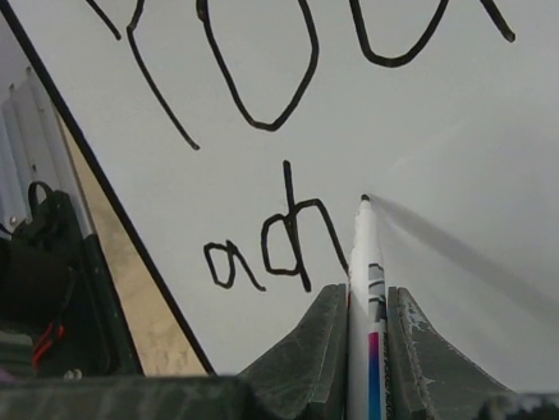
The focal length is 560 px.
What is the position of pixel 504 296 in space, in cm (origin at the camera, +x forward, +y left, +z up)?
(18.8, -8.0, -3.1)

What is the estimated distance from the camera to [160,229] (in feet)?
0.84

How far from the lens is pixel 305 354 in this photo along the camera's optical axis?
94 millimetres

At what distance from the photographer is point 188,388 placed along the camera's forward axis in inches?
1.40

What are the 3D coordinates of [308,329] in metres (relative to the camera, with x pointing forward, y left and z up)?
(0.107, -0.006, -0.023)

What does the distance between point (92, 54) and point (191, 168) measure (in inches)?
2.13

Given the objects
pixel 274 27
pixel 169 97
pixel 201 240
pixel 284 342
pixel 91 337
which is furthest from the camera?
pixel 91 337

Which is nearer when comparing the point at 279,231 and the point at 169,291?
the point at 279,231

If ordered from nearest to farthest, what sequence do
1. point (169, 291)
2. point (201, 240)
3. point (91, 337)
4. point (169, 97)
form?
point (169, 97)
point (201, 240)
point (169, 291)
point (91, 337)

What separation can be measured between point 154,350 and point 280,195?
0.859ft

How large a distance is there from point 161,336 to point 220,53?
28.9 centimetres

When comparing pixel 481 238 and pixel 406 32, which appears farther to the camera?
pixel 481 238

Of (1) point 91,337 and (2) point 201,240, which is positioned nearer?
(2) point 201,240

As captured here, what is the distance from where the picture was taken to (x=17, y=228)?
0.57m

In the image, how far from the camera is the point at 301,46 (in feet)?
0.58

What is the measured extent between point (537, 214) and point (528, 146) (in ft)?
0.08

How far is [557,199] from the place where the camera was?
0.528 feet

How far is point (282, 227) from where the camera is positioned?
223 mm

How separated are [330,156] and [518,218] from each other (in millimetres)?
67

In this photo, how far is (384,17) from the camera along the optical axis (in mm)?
160

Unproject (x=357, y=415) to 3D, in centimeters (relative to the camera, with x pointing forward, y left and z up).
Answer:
(10.3, -1.5, -3.8)

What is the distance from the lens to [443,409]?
0.07 metres

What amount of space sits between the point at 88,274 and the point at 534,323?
0.39m
